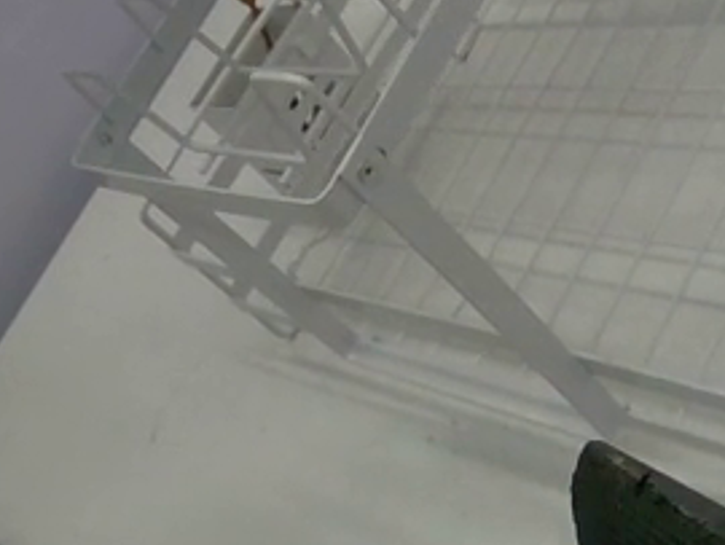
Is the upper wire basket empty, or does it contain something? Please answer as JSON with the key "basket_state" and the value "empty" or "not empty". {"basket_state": "not empty"}
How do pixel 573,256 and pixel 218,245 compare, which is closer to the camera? pixel 218,245
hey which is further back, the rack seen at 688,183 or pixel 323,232 pixel 323,232
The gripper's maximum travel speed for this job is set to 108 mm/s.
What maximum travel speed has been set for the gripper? 108 mm/s
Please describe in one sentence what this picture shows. The picture shows a white metal wire rack with an upper basket standing on a white surface, with a dark gripper finger visible at the lower right corner.
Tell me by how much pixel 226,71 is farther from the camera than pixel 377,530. 11.4 cm
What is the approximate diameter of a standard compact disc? About 12 centimetres
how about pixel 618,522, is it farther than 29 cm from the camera no
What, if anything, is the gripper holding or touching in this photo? The gripper does not appear to be holding anything.
